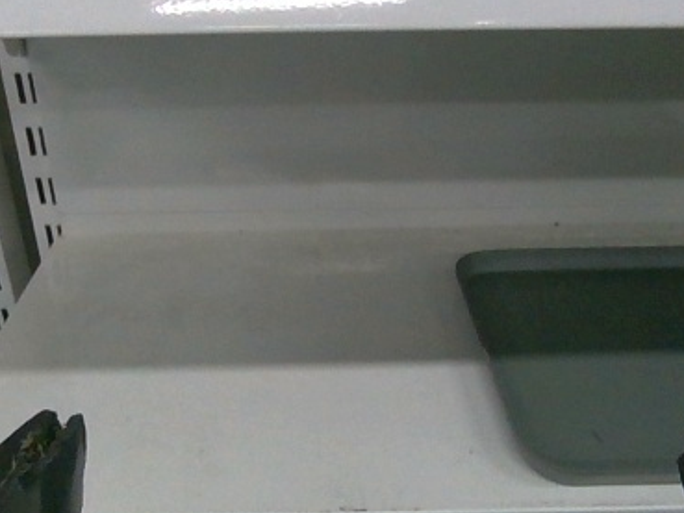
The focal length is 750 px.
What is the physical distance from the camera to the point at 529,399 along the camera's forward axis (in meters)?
0.485

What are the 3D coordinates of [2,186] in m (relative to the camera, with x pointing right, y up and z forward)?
(-0.314, 0.066, 0.677)

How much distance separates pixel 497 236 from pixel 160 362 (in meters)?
0.331

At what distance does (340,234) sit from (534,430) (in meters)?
0.292

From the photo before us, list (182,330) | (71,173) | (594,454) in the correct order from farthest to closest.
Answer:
(71,173), (182,330), (594,454)

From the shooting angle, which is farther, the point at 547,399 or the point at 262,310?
the point at 262,310

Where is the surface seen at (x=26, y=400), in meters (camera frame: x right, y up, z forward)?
(-0.210, -0.096, 0.488)

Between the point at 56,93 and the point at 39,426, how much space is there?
23.51 inches

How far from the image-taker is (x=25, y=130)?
63.8 centimetres

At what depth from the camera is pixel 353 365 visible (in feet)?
1.709

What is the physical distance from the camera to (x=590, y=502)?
1.353 feet

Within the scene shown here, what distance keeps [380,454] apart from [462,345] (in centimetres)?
12.7

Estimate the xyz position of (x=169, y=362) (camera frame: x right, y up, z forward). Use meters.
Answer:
(-0.123, -0.075, 0.527)

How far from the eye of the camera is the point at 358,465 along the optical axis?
1.435ft

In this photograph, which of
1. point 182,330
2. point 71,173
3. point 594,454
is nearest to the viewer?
point 594,454

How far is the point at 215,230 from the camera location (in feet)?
2.277

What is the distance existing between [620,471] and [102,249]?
0.462m

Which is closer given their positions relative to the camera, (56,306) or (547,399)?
(547,399)

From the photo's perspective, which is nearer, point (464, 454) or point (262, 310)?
point (464, 454)

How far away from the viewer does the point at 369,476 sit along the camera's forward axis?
0.430 meters

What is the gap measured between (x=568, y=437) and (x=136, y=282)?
1.180ft

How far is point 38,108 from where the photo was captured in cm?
63.0

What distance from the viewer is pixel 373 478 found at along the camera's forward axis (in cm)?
42.8
